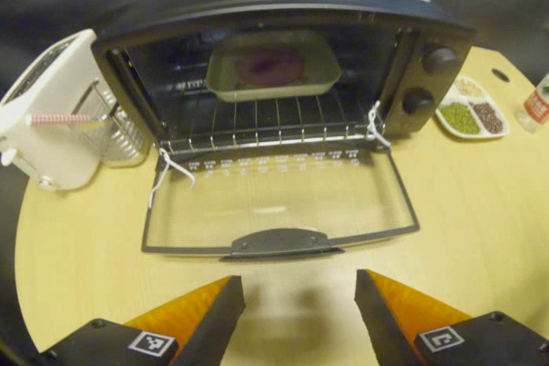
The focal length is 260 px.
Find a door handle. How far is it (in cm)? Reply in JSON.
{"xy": [280, 243], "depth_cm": 21.7}
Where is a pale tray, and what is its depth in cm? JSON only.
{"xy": [272, 67], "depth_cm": 30.8}
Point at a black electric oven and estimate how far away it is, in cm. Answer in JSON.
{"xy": [420, 79], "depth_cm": 22.3}
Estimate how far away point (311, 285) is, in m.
0.226
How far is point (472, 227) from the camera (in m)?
0.250
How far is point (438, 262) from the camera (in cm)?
23.1
